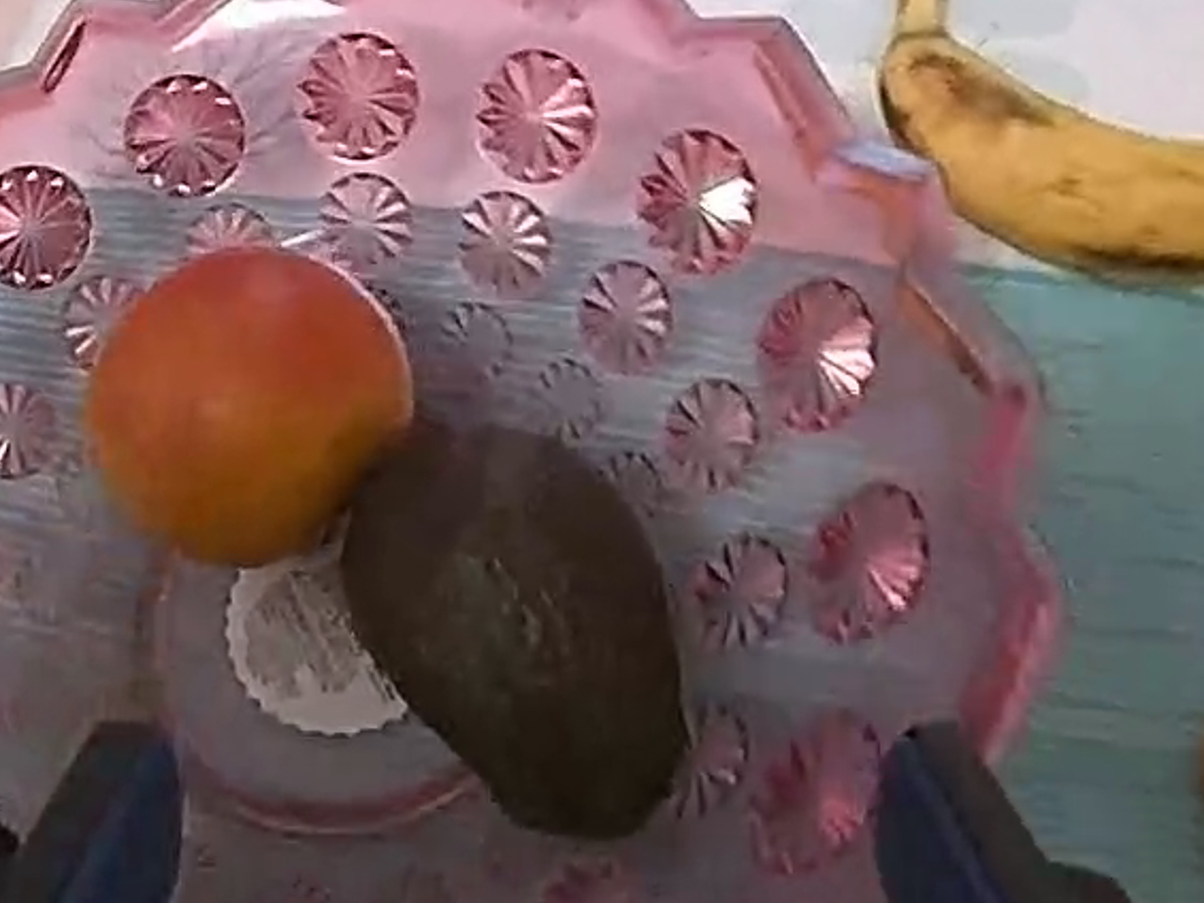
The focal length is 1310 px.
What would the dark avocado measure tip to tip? approximately 7.9 cm
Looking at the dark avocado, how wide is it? approximately 5.2 cm
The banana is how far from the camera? approximately 27.7 cm
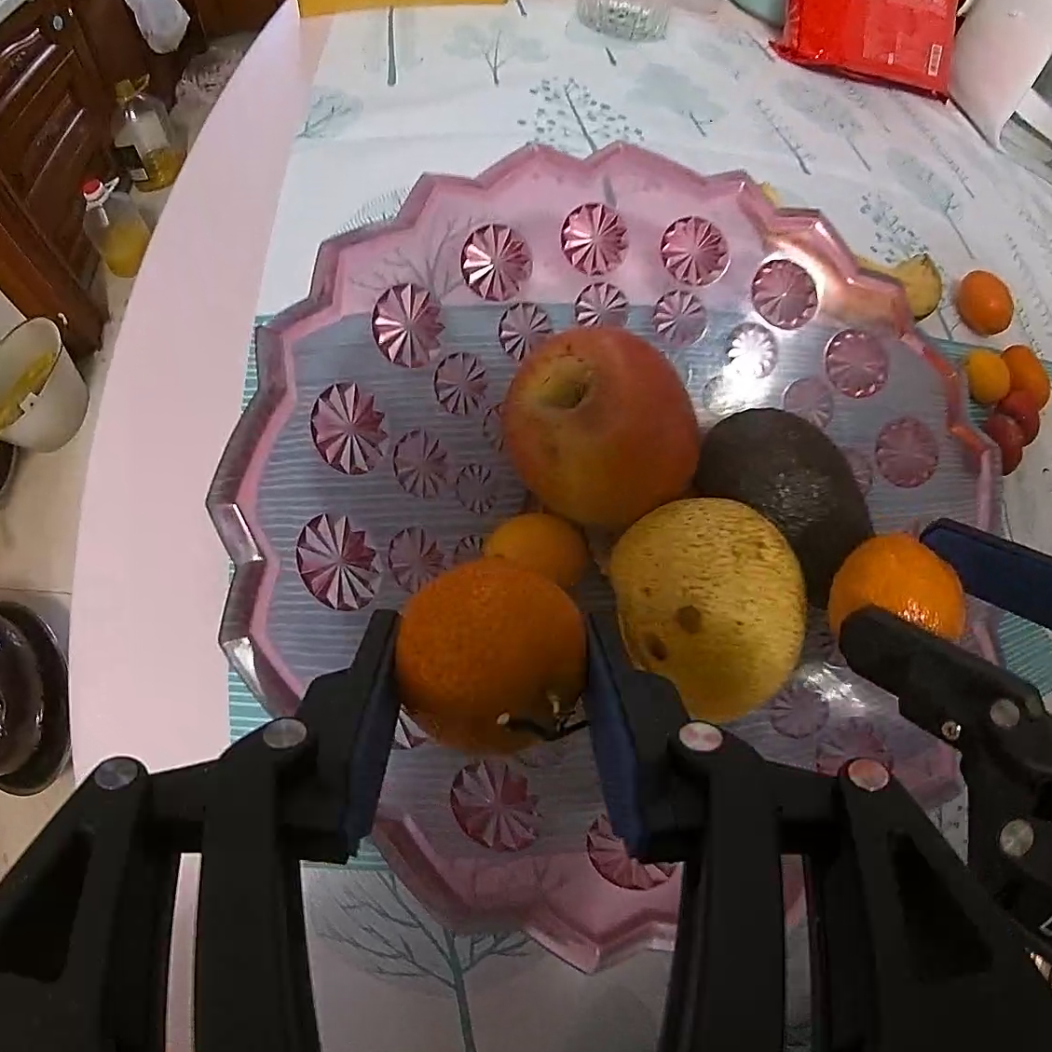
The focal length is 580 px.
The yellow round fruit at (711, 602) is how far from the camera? approximately 13.4 cm
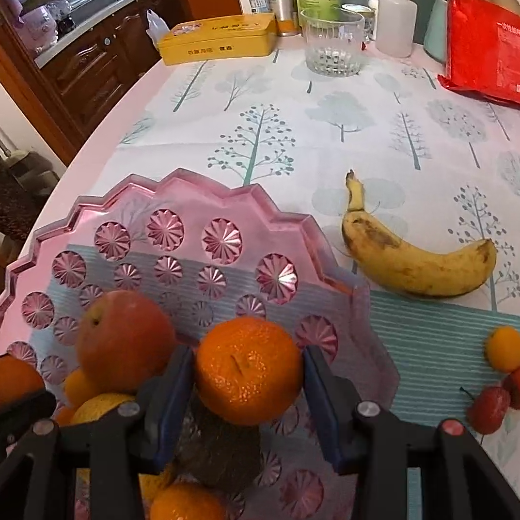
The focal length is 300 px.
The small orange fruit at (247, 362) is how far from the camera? approximately 10.6 cm
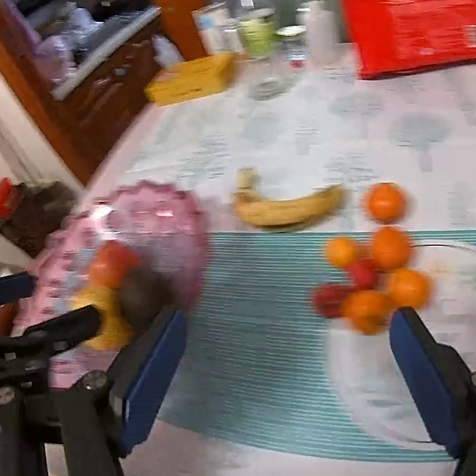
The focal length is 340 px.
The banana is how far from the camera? approximately 38.5 cm
